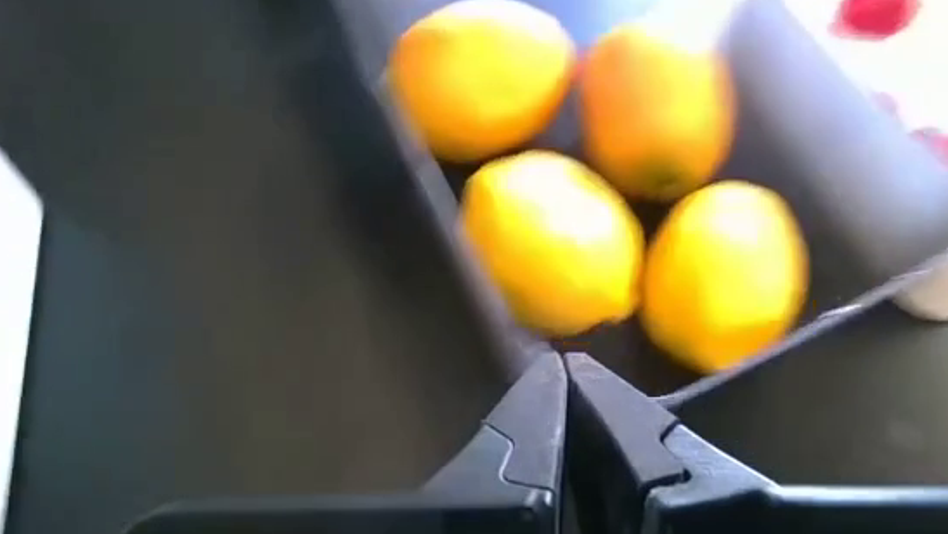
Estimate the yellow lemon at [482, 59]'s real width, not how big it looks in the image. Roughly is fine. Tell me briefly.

Looks like 7 centimeters.

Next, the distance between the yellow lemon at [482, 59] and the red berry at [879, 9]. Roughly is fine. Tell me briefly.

Just about 24 centimeters.

